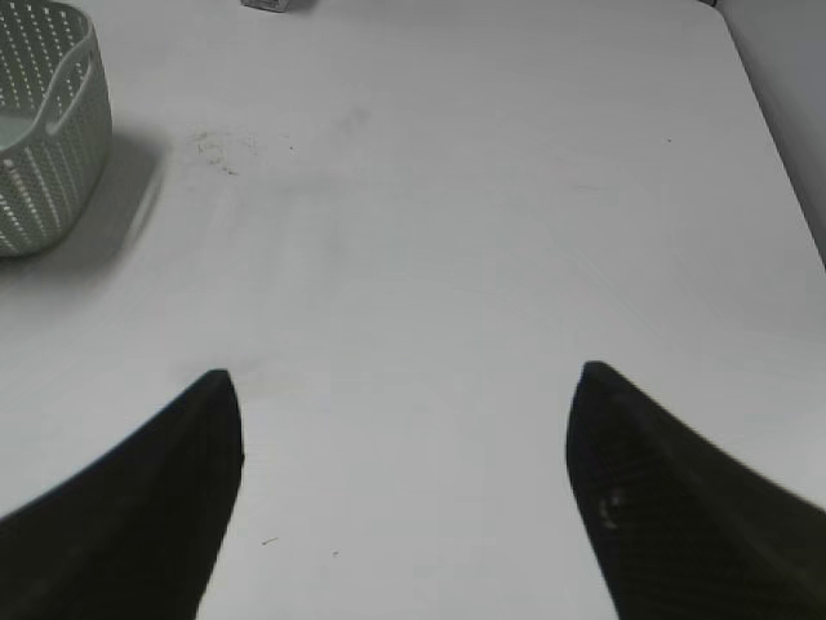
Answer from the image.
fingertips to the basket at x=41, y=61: 41.4 centimeters.
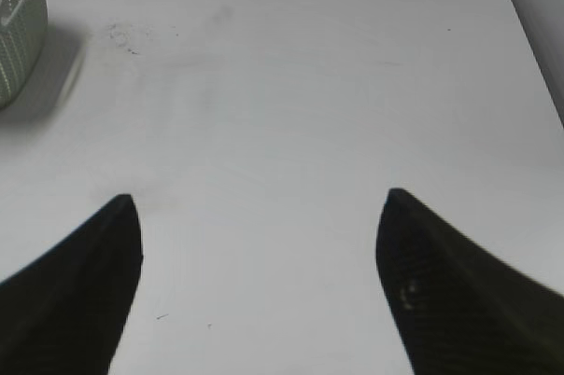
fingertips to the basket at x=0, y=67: 30.9 centimeters.
